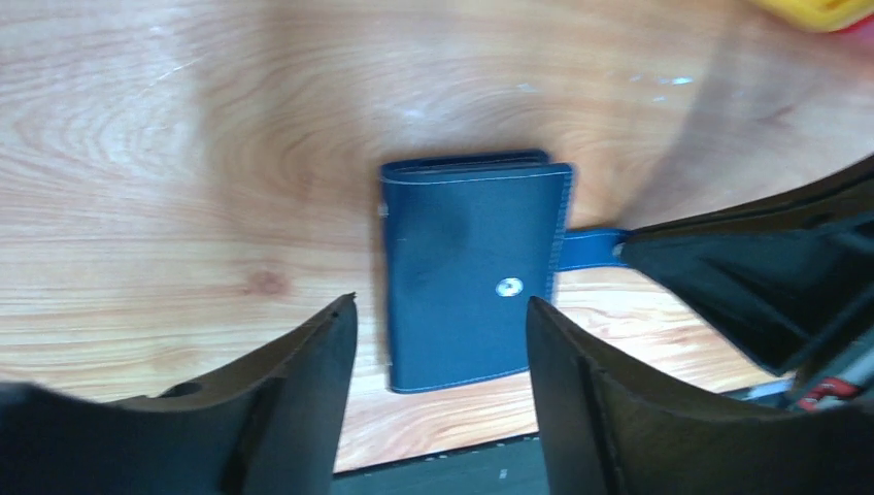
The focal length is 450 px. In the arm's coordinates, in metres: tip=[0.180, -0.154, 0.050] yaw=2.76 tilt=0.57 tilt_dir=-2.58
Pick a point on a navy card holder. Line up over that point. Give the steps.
Navy card holder: at (474, 206)
Where the gripper would land: (419, 273)
Offset right in the image ≈ 0.018 m
Offset up in the image ≈ 0.028 m
Image right, in the arm's axes = (cos(yaw), sin(yaw)) = (cos(2.76), sin(2.76)) = (-0.928, 0.372)
Image up, in the arm's axes = (-sin(yaw), cos(yaw)) = (-0.372, -0.928)
Move = offset right * image right + offset up * image up = 0.018 * (-0.928, 0.372) + 0.028 * (-0.372, -0.928) = (-0.027, -0.019) m
Goal = tip + move = (0.180, -0.154) + (-0.027, -0.019) = (0.153, -0.173) m
Length of the move = sqrt((-0.027)^2 + (-0.019)^2) = 0.033 m
Lined up to begin with (within 0.02 m)? 0.033 >= 0.02, so no
